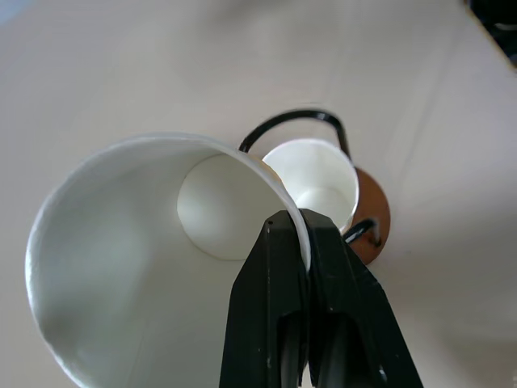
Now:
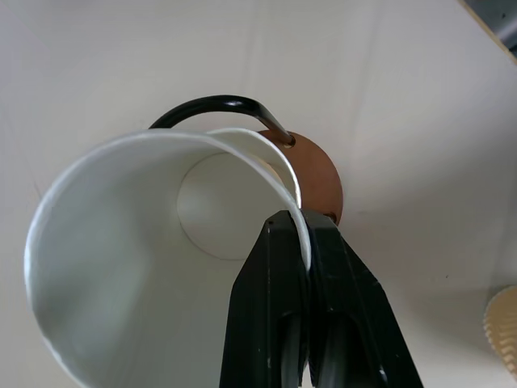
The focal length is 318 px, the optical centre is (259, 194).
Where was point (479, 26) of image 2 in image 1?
out of view
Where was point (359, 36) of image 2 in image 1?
[427, 96]
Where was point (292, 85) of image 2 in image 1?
[360, 126]
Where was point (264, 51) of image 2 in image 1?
[341, 95]
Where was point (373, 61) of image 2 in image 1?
[436, 118]
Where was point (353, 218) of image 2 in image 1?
[395, 250]
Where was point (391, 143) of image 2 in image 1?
[441, 190]
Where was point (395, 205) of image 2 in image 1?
[437, 246]
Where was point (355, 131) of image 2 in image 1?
[410, 174]
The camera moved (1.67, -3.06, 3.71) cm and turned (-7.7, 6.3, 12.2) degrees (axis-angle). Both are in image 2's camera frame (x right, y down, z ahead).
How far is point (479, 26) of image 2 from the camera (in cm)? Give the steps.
Match in image 1: out of view, so can't triangulate
Estimated depth ≈ 22.7 cm
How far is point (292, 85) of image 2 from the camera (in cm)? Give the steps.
Match in image 1: (360, 126)
Lens distortion: small
With the camera's turn undone = (360, 126) rotated by (7.7, -6.3, -12.2) degrees = (305, 66)
Parallax in y = 66 - 85 = -19 px
Pixels from centre = 66 - 194 = -128 px
Depth = (focal length × move down - pixels from centre × move ahead) / parallax = (318 × (-3.06) - (-128) × 3.71) / (-19) = (-973.08 - (-474.88)) / (-19) = -498.2 / (-19) = 26.2 cm
